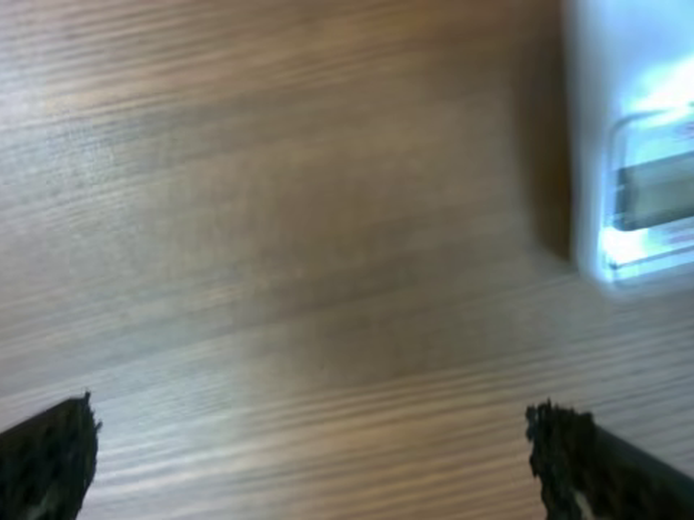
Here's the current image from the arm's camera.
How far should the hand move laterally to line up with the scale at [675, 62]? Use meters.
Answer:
0.107 meters to the right
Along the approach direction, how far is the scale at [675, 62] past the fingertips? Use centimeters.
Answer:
roughly 8.3 centimeters
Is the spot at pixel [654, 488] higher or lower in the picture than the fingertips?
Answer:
lower
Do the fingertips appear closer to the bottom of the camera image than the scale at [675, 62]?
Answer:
yes
